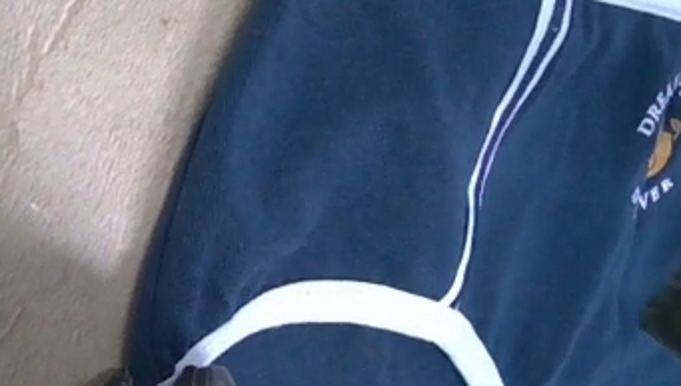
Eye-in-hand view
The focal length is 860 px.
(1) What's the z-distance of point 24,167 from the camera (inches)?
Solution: 4.9
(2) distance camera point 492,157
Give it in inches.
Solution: 7.6
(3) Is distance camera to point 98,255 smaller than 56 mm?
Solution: no
